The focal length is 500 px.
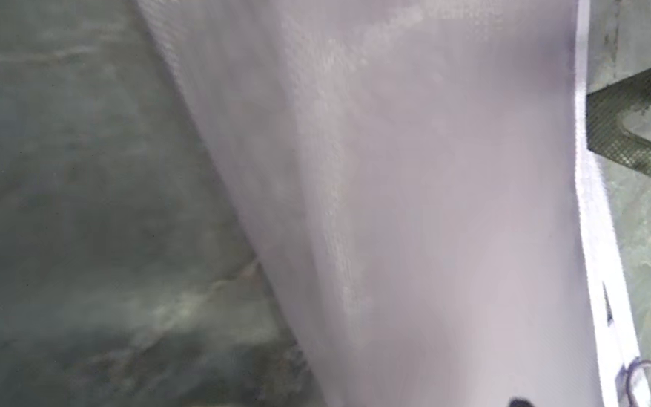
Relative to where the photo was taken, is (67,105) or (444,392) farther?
(444,392)

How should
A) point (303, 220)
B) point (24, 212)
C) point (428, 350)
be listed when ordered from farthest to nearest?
point (428, 350), point (303, 220), point (24, 212)

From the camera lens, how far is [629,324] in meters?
0.193

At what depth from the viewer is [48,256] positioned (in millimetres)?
80

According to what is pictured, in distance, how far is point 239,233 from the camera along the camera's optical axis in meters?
0.095

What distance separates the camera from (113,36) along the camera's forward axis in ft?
0.261

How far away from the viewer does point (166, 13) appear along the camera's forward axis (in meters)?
0.083

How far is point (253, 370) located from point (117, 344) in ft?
0.081

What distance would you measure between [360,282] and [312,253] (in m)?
0.014

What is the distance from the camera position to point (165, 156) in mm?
87

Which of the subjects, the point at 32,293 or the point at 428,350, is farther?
the point at 428,350

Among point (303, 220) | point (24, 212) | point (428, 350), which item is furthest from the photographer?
point (428, 350)

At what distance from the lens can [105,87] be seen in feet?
0.264

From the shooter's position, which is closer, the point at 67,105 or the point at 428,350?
the point at 67,105

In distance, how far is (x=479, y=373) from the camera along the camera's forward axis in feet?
0.448

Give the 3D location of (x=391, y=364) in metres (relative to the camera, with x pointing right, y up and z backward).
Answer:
(0.016, -0.034, -0.118)

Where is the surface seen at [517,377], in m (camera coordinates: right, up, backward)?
(0.059, -0.049, -0.148)

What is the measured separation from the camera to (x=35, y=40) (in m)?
0.075

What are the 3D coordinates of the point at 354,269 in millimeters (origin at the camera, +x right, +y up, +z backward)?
(7, -13, -109)

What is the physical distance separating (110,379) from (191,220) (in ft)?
0.081

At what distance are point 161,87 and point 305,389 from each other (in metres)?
0.062

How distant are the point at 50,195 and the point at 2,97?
0.014 metres

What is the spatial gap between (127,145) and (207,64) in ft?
0.056
